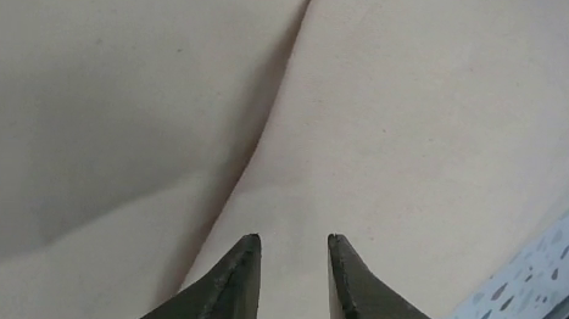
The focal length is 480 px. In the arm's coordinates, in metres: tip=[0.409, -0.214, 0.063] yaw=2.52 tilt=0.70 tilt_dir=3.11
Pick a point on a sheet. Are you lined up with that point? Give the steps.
Sheet: pixel (447, 84)
Going straight down, the gripper lands at: (229, 180)
Gap right in the image ≈ 0.117 m
Gap up in the image ≈ 0.016 m
Image right, in the arm's axes = (cos(yaw), sin(yaw)) = (cos(2.52), sin(2.52)) = (-0.813, 0.582)
Image up, in the arm's axes = (-sin(yaw), cos(yaw)) = (-0.582, -0.813)
Move = gap right × image right + gap up × image up = 0.117 × (-0.813, 0.582) + 0.016 × (-0.582, -0.813) = (-0.104, 0.055) m
Target = tip + move = (0.409, -0.214) + (-0.104, 0.055) = (0.305, -0.159) m
Length of the move = √((-0.104)² + 0.055²) = 0.118 m
Lined up (within 0.02 m)? 0.118 ≥ 0.02, so no
